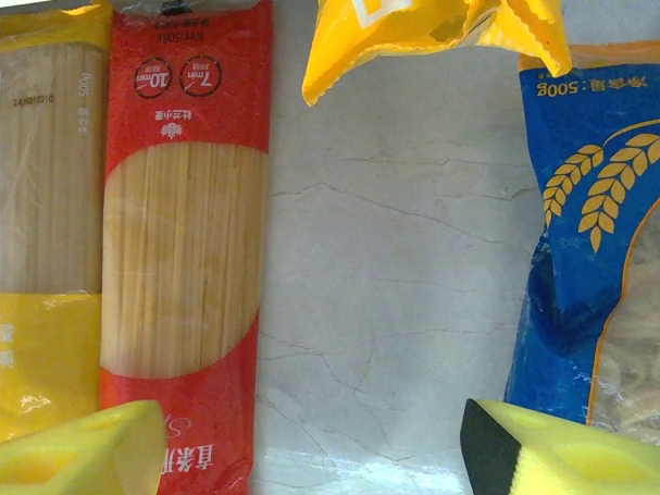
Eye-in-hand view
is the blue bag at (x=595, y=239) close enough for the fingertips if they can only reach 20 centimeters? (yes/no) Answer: yes
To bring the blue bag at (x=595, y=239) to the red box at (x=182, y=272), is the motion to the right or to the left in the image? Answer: left
